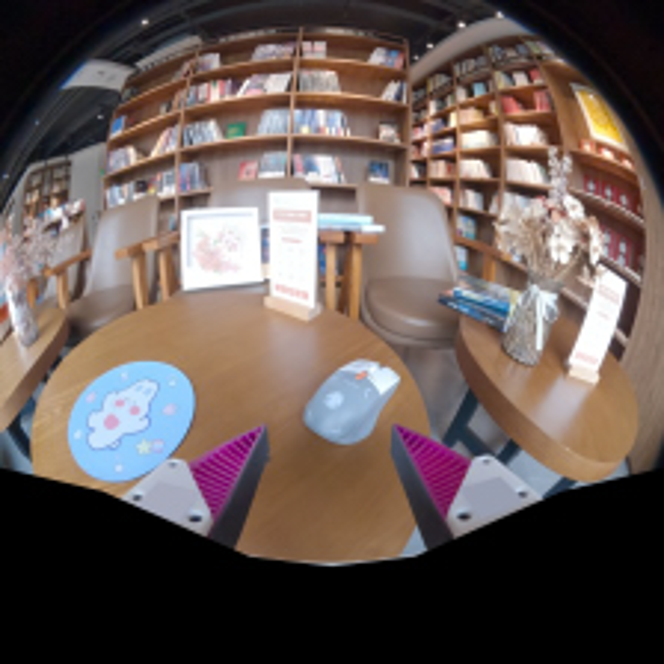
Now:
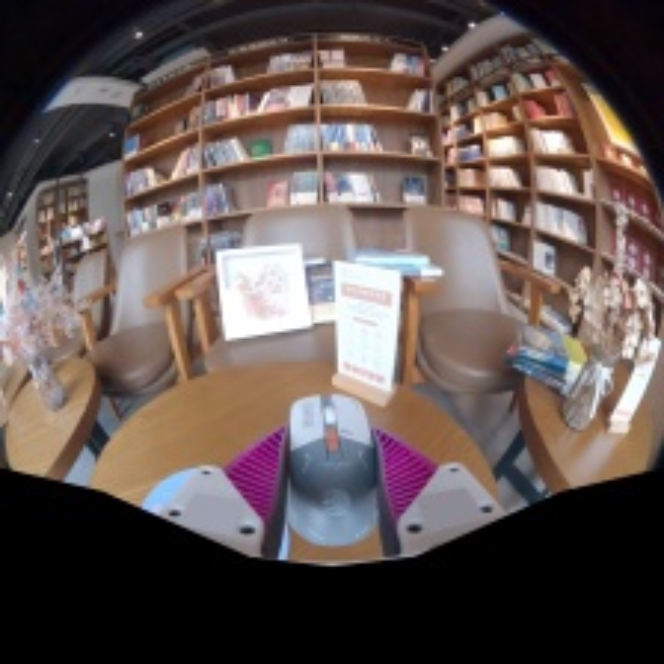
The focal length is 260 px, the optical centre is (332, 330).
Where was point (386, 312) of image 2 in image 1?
[307, 228]
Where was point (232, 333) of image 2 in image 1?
[190, 283]
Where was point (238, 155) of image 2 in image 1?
[214, 136]
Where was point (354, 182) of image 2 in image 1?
[320, 164]
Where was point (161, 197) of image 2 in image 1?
[139, 174]
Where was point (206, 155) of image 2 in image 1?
[184, 136]
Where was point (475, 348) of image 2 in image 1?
[419, 303]
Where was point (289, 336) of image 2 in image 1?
[240, 288]
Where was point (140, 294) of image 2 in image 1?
[112, 258]
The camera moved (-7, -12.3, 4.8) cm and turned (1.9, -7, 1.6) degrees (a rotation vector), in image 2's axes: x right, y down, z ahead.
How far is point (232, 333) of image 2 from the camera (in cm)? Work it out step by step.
In image 1: (190, 283)
Lens distortion: too large to triangulate
Estimated depth: about 77.0 cm
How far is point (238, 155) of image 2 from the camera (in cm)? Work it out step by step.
In image 1: (214, 136)
Lens distortion: too large to triangulate
Estimated depth: about 140.9 cm
